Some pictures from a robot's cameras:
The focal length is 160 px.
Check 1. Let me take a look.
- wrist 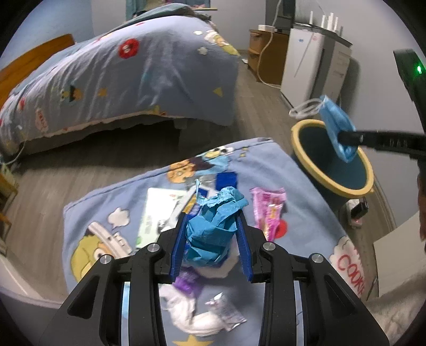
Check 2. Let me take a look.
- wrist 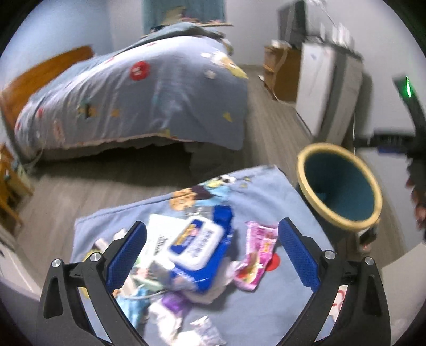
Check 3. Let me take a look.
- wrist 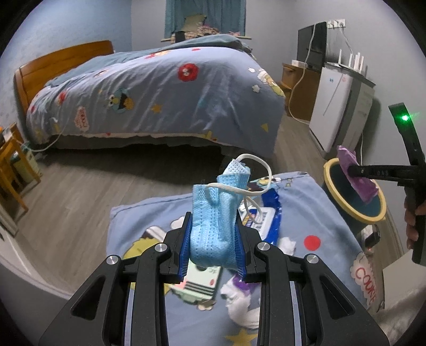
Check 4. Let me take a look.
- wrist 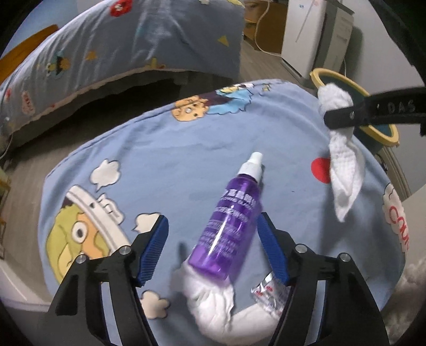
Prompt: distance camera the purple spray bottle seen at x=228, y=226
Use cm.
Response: Estimated at 11.4 centimeters.

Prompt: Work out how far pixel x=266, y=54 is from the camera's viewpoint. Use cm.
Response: It's about 100.0 centimeters away.

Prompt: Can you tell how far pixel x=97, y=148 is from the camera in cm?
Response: Looks like 19.0 centimeters.

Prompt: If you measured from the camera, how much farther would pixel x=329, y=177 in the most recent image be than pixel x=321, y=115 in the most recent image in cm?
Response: Depth difference is 2.7 centimeters.

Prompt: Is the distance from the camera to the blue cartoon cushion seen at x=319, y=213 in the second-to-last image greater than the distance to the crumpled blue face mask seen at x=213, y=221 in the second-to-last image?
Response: Yep.

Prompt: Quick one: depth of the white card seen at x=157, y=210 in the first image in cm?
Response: 24.8 centimeters.

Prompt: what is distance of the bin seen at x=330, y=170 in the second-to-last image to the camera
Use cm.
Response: It's 41.4 centimeters away.

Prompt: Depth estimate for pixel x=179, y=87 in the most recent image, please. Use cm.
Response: Maybe 50.0 centimeters.

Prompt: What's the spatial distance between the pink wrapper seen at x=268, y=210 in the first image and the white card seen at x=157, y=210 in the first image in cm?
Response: Around 17.7 centimeters.

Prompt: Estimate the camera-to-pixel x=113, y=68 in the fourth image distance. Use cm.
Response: Close to 35.3 centimeters.

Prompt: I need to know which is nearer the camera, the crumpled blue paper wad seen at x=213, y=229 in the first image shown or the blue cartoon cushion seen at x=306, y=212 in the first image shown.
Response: The crumpled blue paper wad, it seems.

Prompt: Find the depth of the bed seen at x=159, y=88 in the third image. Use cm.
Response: The depth is 53.4 centimeters.

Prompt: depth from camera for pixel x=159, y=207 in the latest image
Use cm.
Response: Around 15.5 centimeters.

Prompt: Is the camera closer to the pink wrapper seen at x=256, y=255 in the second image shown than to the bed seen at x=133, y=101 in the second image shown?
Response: Yep.

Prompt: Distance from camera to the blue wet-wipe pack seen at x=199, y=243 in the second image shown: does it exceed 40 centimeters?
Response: Nope.

